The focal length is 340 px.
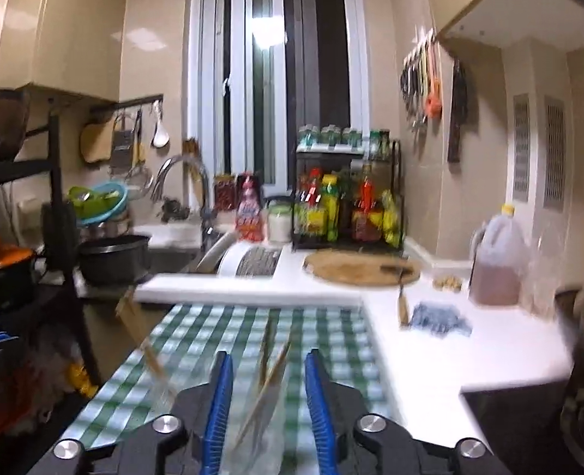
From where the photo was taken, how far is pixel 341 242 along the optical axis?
1.209 metres

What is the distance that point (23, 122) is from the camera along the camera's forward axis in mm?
607

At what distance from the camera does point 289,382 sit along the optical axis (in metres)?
0.534

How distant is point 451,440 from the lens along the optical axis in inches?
12.55

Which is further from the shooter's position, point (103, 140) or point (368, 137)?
point (103, 140)

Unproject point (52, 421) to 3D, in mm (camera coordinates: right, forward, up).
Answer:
(-716, 695, -528)

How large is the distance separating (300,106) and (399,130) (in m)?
0.430

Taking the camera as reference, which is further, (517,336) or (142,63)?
(142,63)

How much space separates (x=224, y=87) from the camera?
1395 millimetres

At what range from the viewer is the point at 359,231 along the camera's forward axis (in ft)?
3.920

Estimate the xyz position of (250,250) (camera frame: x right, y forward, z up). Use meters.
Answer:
(-0.125, 0.995, -0.037)

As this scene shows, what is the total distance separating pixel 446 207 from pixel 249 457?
2.586ft

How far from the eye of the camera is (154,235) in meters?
1.401

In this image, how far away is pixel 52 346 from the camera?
829 millimetres

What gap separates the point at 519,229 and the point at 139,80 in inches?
59.55

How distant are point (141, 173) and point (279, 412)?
4.304ft

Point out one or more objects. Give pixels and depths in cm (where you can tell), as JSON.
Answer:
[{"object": "round wooden board", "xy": [361, 267], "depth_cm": 96.3}, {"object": "crumpled blue cloth", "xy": [440, 319], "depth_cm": 60.7}, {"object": "transparent cup", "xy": [263, 442]}, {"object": "smooth white counter", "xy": [459, 349], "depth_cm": 53.5}]

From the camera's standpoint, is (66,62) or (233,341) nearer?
(233,341)
